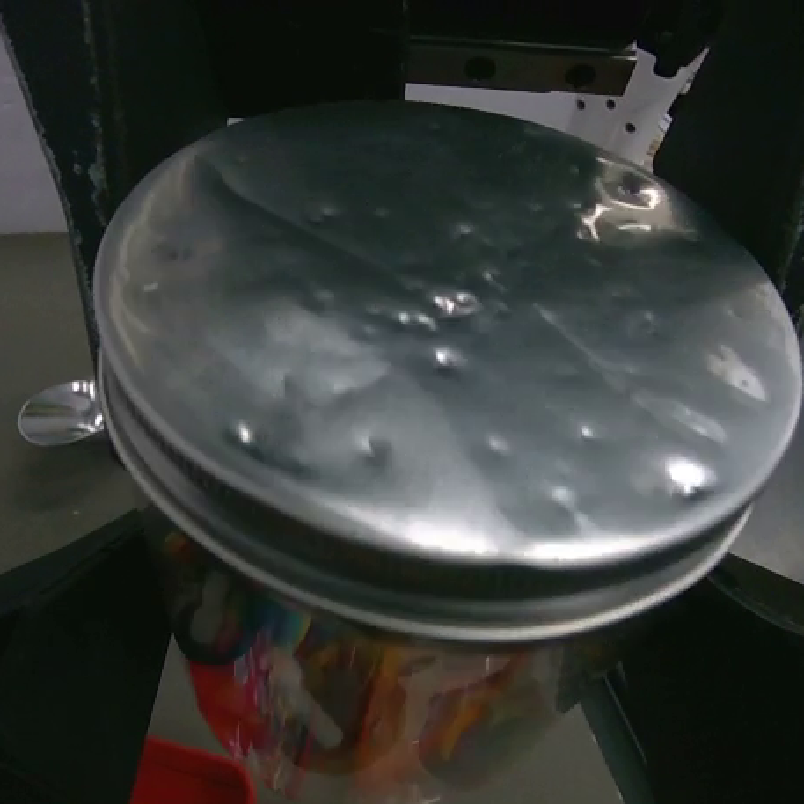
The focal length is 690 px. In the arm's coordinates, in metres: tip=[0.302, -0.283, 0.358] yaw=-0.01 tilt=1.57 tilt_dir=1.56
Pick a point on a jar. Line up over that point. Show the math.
Jar: pixel (449, 350)
Spot straight below the gripper: (389, 511)
Error right in the picture ≈ -0.005 m, ignoring height (the point only appears right of the landing spot because of the viewpoint)
Error up in the picture ≈ -0.033 m, ignoring height (the point only appears above the landing spot because of the viewpoint)
Picture right, in the arm's axes = (cos(yaw), sin(yaw)) = (cos(-0.01), sin(-0.01)) = (1.000, -0.010)
Picture up, in the arm's axes = (-sin(yaw), cos(yaw)) = (0.010, 1.000)
Move = error right × picture right + error up × picture up = -0.005 × (1.000, -0.010) + (-0.033) × (0.010, 1.000) = (-0.005, -0.033) m
Target = tip + move = (0.302, -0.283) + (-0.005, -0.033) = (0.297, -0.316) m
Length of the move = √((-0.005)² + (-0.033)²) = 0.033 m
Already lined up (within 0.02 m)? 0.033 ≥ 0.02, so no
